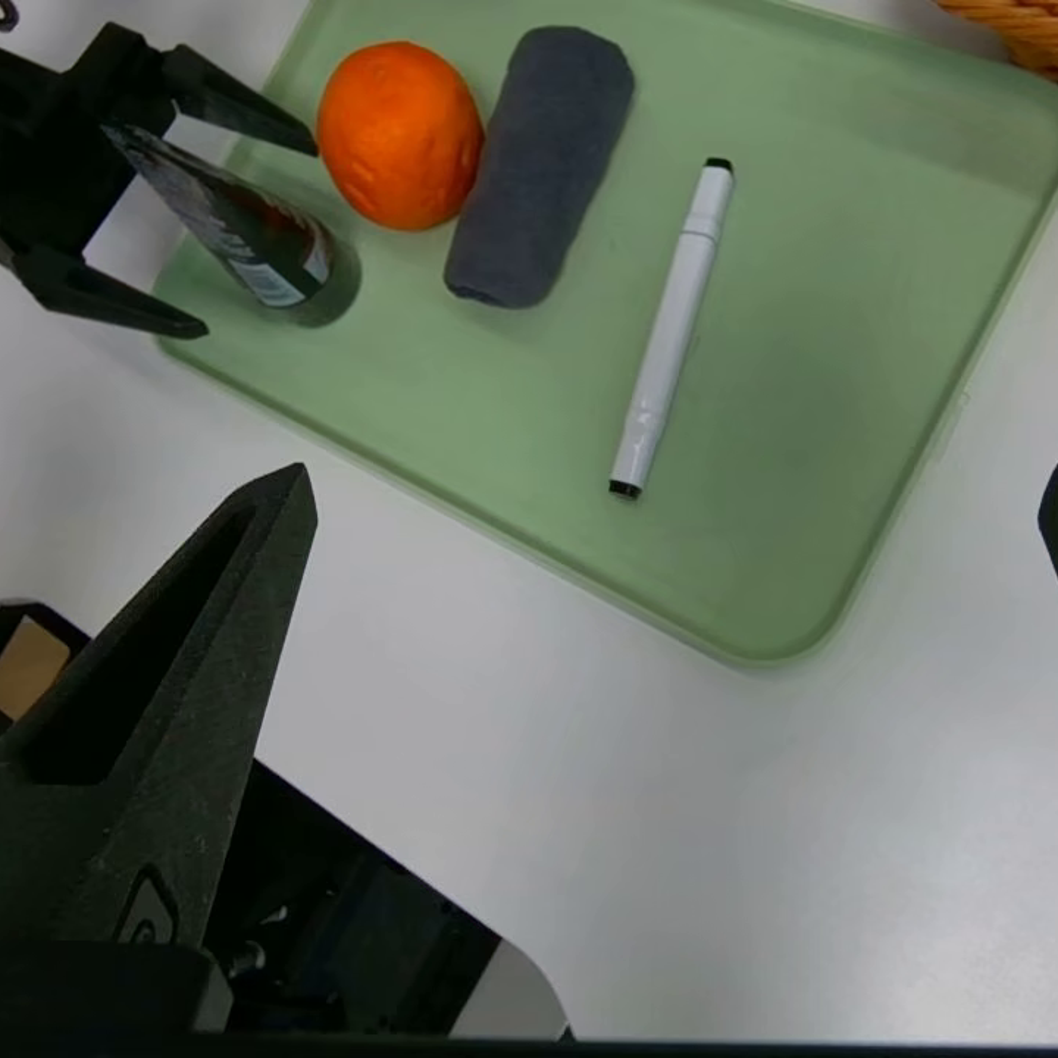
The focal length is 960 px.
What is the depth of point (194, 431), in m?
0.48
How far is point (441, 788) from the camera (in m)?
0.41
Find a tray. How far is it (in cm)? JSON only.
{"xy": [901, 144], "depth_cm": 40.2}
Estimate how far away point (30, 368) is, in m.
0.52
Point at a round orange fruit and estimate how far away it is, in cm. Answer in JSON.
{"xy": [398, 115], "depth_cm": 39.2}
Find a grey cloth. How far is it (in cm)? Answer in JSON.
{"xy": [567, 90], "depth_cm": 39.9}
